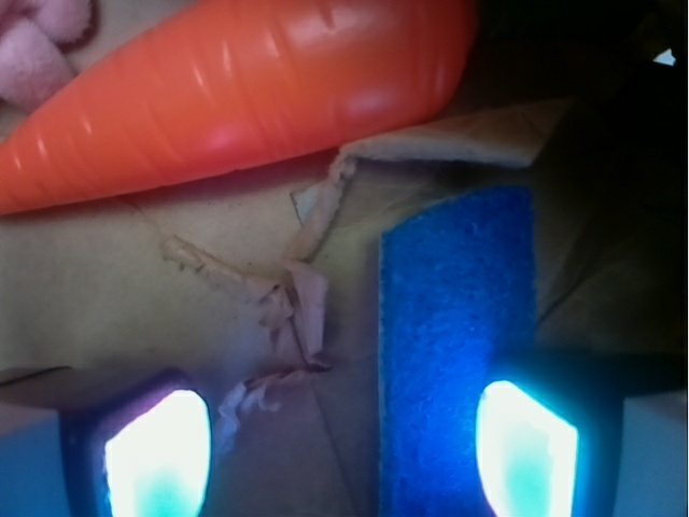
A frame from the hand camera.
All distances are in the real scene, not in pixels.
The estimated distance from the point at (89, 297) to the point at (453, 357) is 76 mm.
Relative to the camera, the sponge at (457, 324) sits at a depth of 63 mm.
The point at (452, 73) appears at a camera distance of 54 mm.
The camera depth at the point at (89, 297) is 74 mm.
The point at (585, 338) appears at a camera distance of 72 mm.
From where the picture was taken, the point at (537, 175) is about 70 mm away.
